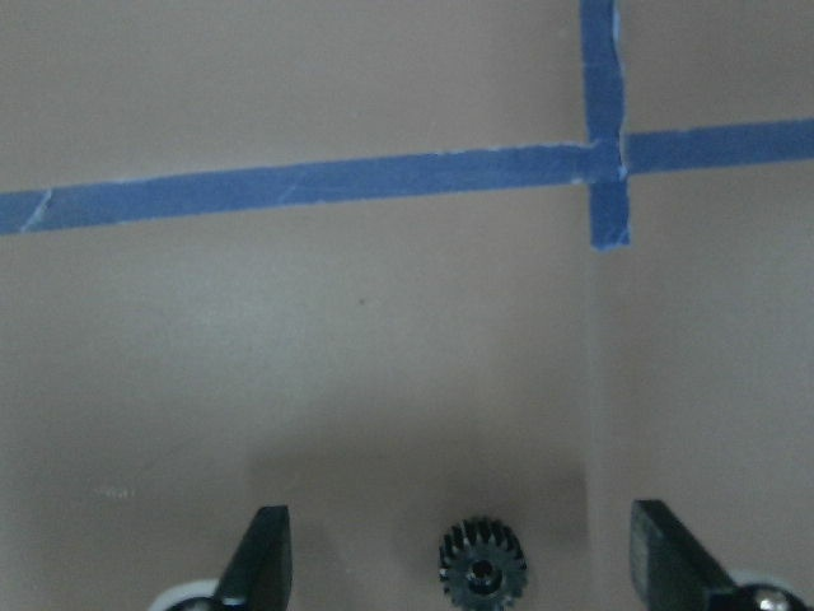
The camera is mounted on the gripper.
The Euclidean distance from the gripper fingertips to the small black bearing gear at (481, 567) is 1.5 cm.
